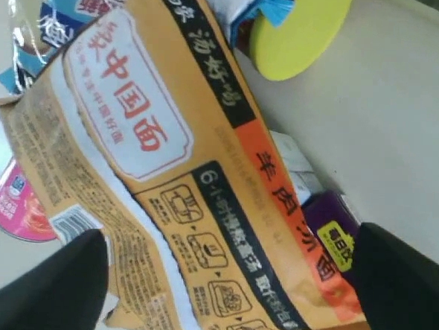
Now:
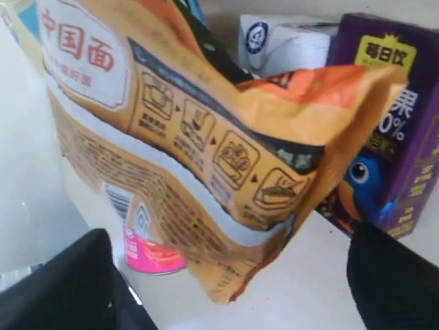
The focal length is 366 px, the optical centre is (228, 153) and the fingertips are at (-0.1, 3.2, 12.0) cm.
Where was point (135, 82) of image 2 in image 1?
[164, 180]
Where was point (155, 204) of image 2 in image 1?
[123, 254]
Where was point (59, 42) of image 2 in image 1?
[119, 91]
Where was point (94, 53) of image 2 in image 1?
[143, 127]
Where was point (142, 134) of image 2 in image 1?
[146, 208]
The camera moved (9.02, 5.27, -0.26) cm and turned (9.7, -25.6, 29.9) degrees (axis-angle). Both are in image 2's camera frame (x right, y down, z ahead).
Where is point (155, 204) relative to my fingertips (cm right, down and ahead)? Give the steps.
Same point in image 1: (123, 254)
Lens distortion: small
Without the rotation = (123, 254) rotated by (-9.7, 25.6, -29.9) degrees = (368, 323)
Disparity in x = 368 - 155 = 213 px
Pixels from centre = 368 - 228 = 140 px
Depth = (focal length * move right - pixels from centre * move ahead) / disparity = (366 * 9.02 - 140 * (-0.26)) / 213 = (3301.32 - (-36.4)) / 213 = 3337.72 / 213 = 15.7 cm
Right of the camera = (x - centre x) * depth / focal length = (155 - 228) * 15.7 / 366 = -3.1 cm
Down from the camera = (y - centre y) * depth / focal length = (204 - 153) * 15.7 / 366 = 2.2 cm
Offset = (right, down, depth) - fingertips = (-3.1, 2.2, 15.7) - (-0.1, 3.2, 12.0) = (-3.0, -1.0, 3.7) cm
If I closed now, would that point be between the fingertips? no
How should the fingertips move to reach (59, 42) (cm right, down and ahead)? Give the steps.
Same point in image 1: (119, 91)
Lens distortion: small
Without the rotation = (119, 91) rotated by (-9.7, 25.6, -29.9) degrees = (280, 171)
Disparity in x = 280 - 59 = 221 px
Pixels from centre = 280 - 228 = 52 px
Depth = (focal length * move right - pixels from centre * move ahead) / disparity = (366 * 9.02 - 52 * (-0.26)) / 221 = (3301.32 - (-13.52)) / 221 = 3314.84 / 221 = 15.0 cm
Right of the camera = (x - centre x) * depth / focal length = (59 - 228) * 15.0 / 366 = -6.9 cm
Down from the camera = (y - centre y) * depth / focal length = (42 - 153) * 15.0 / 366 = -4.5 cm
Offset = (right, down, depth) - fingertips = (-6.9, -4.5, 15.0) - (-0.1, 3.2, 12.0) = (-6.8, -7.7, 3.0) cm
If I closed now, would that point be between the fingertips? no
